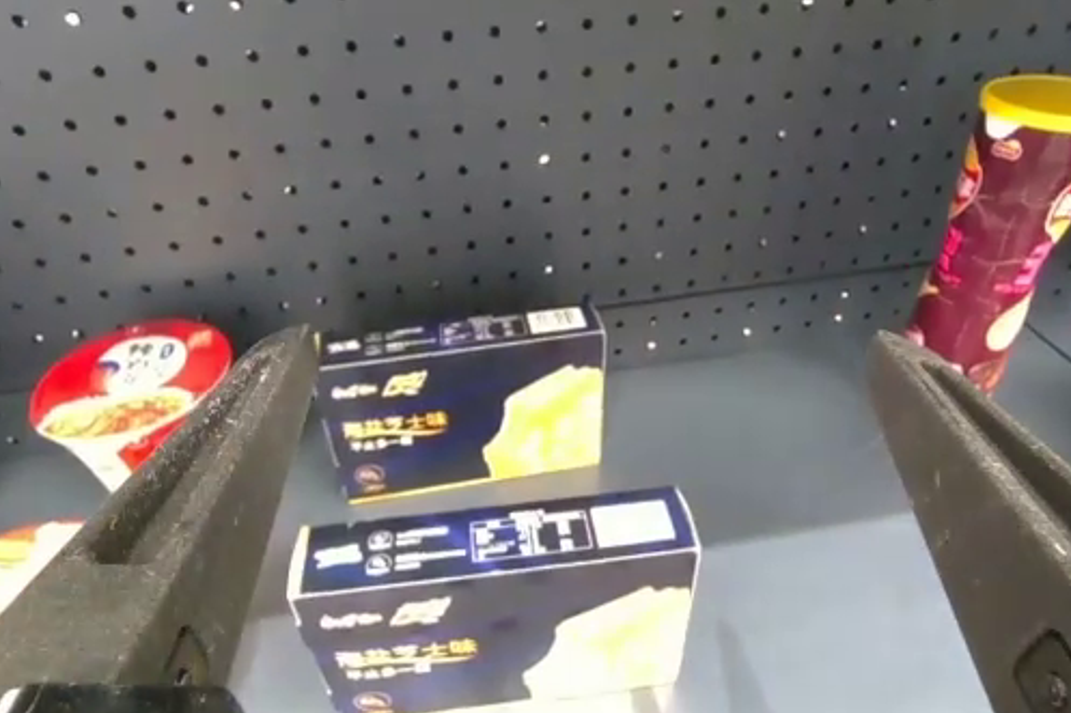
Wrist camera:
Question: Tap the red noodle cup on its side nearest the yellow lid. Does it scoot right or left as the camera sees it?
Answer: left

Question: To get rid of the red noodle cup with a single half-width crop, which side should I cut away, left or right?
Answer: left

